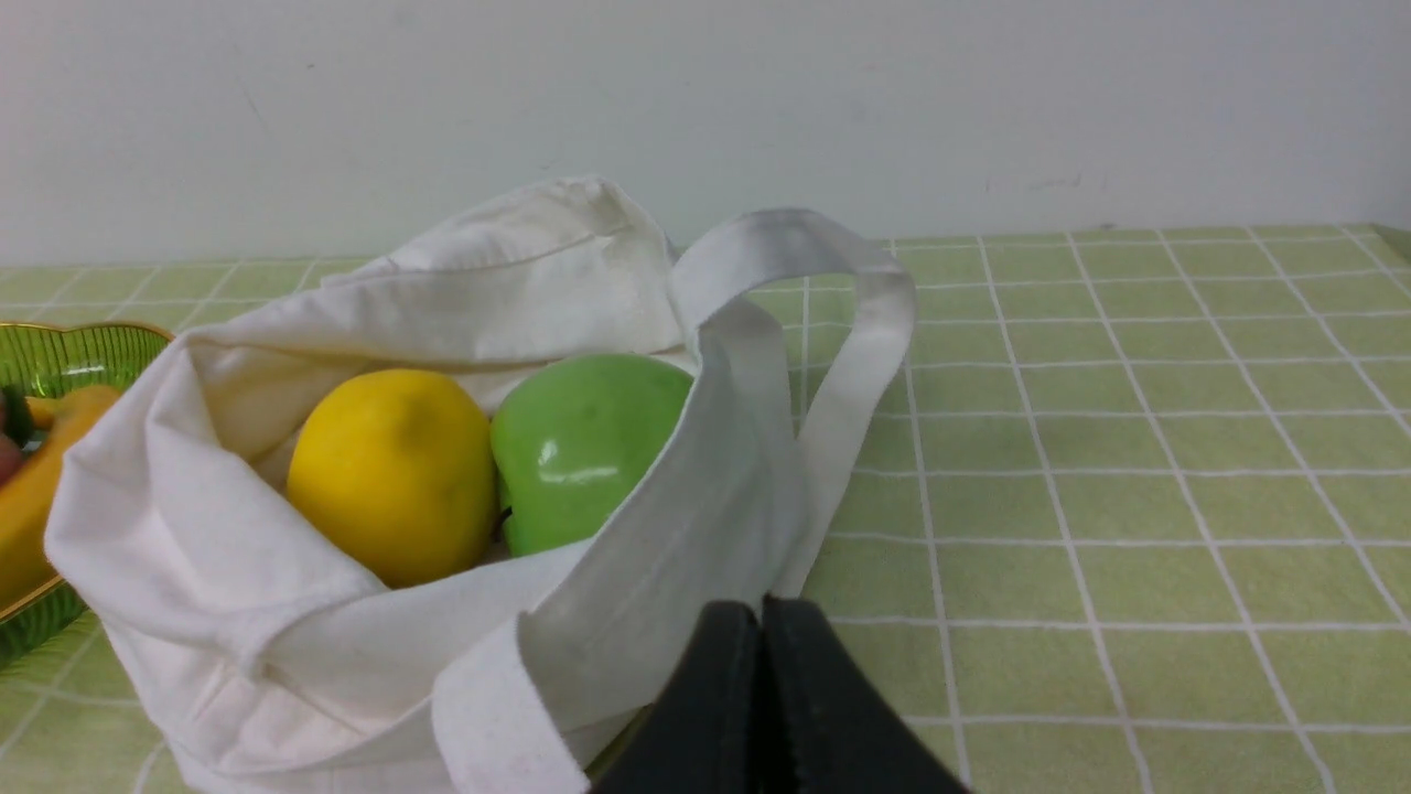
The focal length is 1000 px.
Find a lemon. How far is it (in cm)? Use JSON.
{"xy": [392, 474], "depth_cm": 29.7}
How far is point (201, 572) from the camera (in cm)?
26.3
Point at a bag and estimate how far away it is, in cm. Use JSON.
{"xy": [618, 597], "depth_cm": 25.8}
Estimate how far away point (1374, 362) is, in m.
0.449
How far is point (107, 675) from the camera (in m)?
0.336
